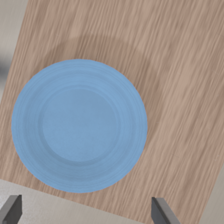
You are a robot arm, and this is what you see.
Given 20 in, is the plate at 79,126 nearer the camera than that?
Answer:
Yes
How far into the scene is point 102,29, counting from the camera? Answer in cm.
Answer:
34.2 cm
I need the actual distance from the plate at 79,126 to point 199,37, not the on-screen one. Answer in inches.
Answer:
7.9 in
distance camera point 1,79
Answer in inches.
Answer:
13.3 in
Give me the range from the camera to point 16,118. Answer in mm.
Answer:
327 mm
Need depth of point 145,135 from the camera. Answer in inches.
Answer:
13.6 in
